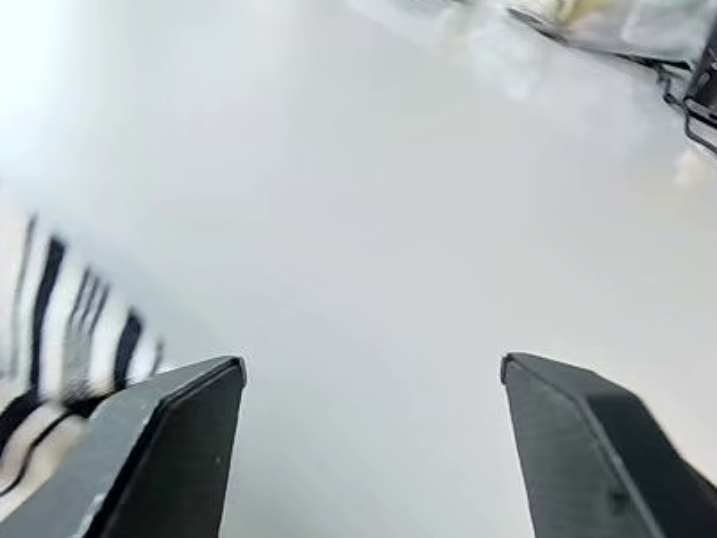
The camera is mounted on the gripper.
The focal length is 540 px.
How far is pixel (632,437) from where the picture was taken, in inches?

2.5

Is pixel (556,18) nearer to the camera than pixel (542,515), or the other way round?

pixel (542,515)

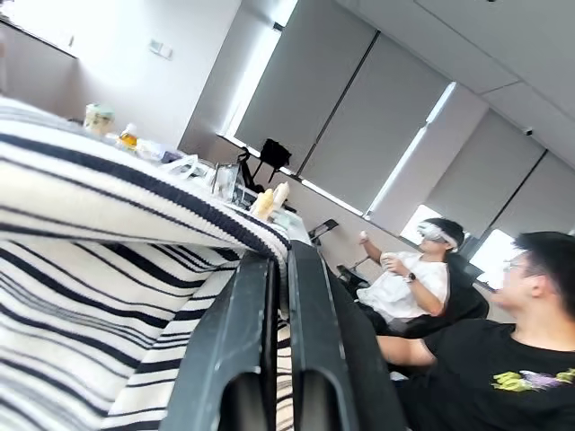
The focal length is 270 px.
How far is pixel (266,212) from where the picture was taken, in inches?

43.0

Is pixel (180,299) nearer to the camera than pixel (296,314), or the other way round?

pixel (296,314)

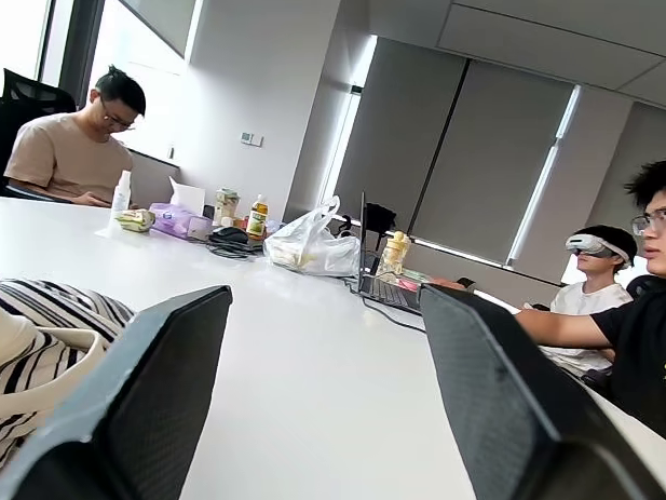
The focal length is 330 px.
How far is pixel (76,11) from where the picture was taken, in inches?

61.9

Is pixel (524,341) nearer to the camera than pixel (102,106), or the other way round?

pixel (524,341)

